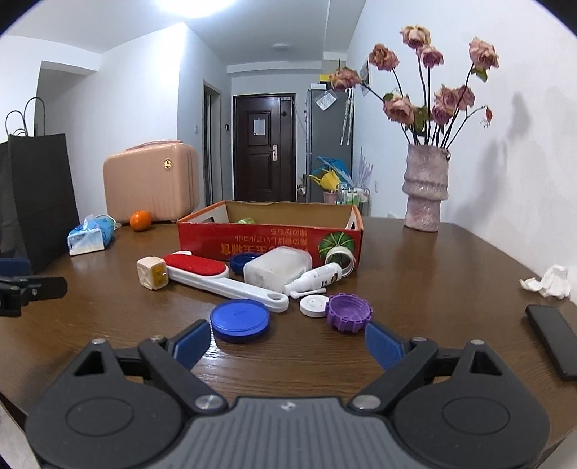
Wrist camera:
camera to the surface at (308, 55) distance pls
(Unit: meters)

The camera is 3.409 m from the surface at (308, 55).

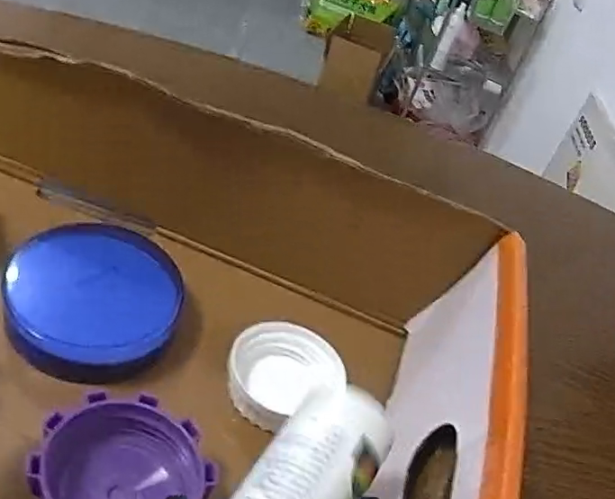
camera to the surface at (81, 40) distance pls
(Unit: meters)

The camera is 0.405 m from the surface at (81, 40).

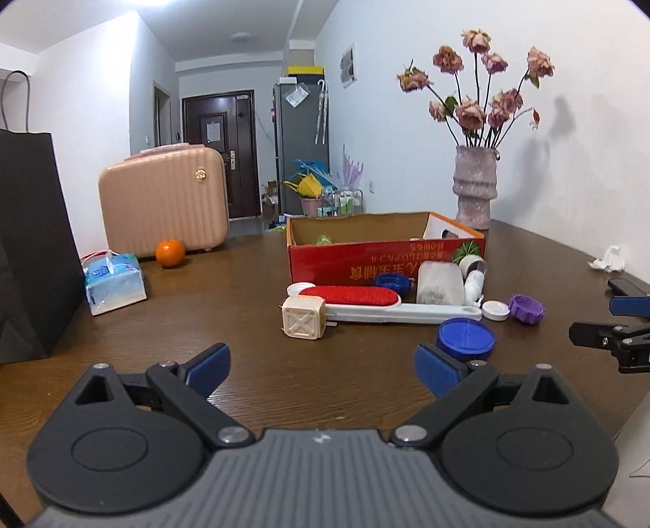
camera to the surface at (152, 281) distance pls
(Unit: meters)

The camera is 0.505 m from the surface at (152, 281).

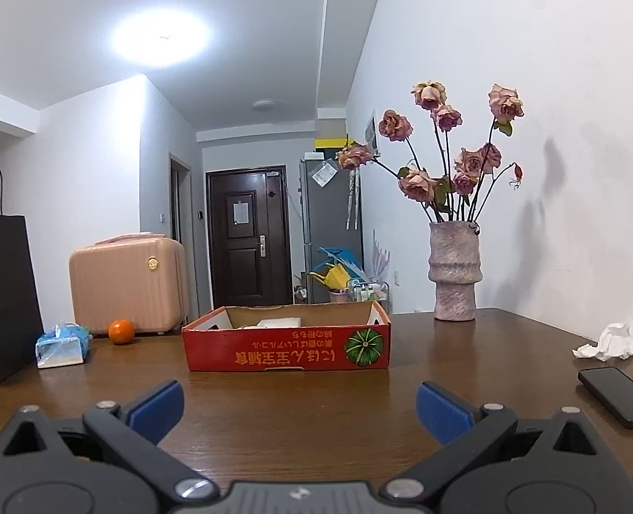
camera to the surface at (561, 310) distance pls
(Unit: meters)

The camera is 0.658 m from the surface at (561, 310).

